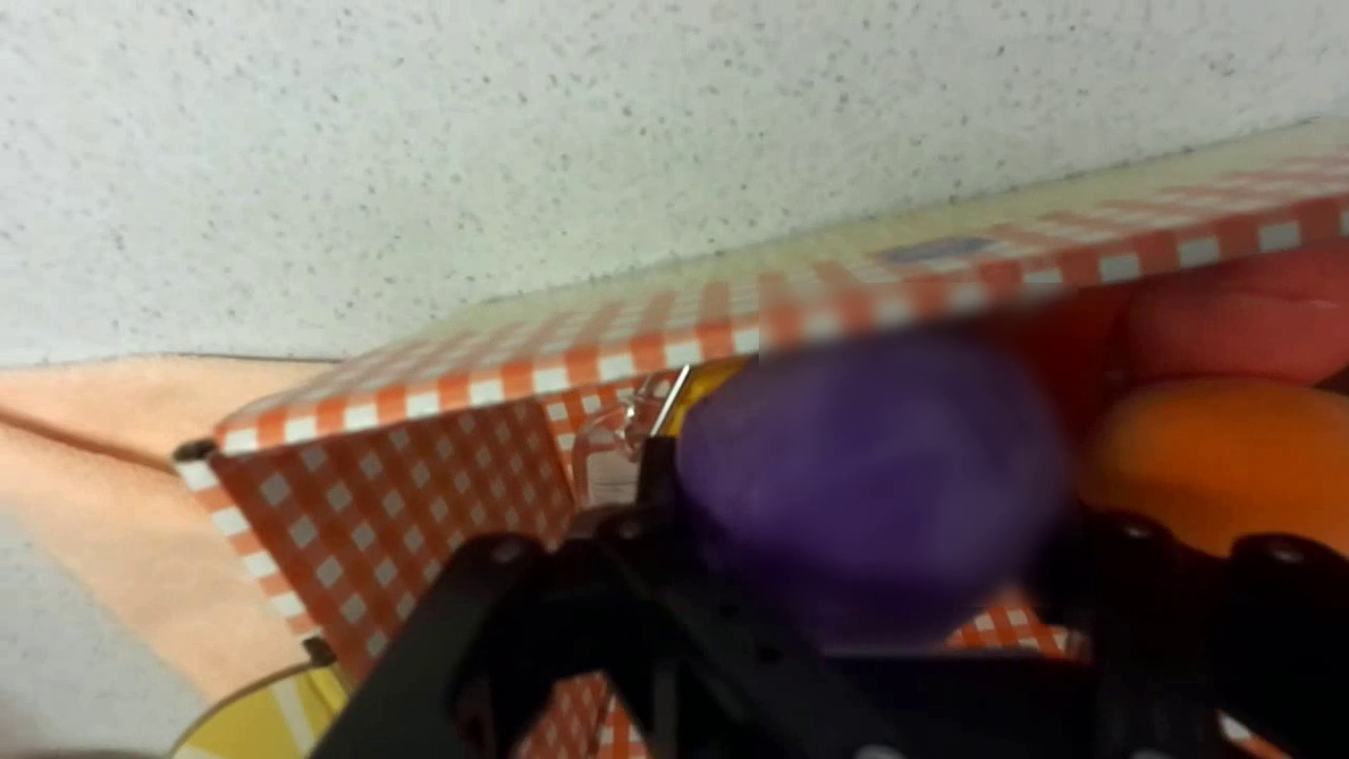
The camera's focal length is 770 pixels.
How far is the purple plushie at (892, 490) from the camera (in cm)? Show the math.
Actual size ≈ 6.6 cm
Endpoints: (705, 527), (1069, 457)
Size in the image = √((1069 - 705)² + (527 - 457)²) = 371 px
Depth = focal length · actual size / size in the image = 770 · 6.6 / 371 = 13.7 cm
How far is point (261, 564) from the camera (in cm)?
14.6
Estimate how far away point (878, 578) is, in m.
0.13
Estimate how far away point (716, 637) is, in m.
0.09
